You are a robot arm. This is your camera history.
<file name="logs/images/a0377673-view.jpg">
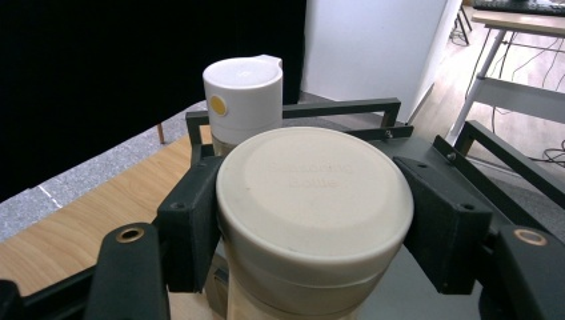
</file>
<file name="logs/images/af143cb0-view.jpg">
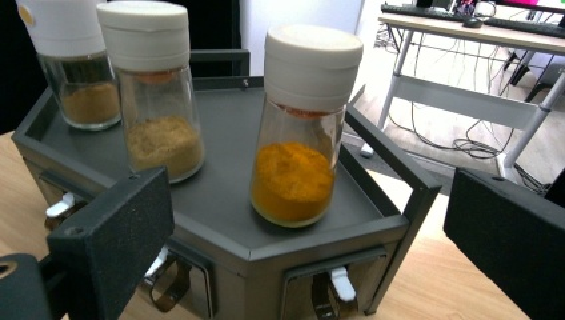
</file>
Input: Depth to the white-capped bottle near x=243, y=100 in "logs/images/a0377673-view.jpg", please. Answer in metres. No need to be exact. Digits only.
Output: 0.19
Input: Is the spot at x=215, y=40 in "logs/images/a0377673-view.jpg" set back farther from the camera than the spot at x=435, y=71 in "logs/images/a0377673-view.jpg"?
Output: no
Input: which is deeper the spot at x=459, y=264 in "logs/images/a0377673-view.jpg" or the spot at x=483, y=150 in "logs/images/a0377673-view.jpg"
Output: spot at x=483, y=150 in "logs/images/a0377673-view.jpg"
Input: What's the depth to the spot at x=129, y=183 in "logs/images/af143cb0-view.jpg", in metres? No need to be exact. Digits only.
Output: 0.08
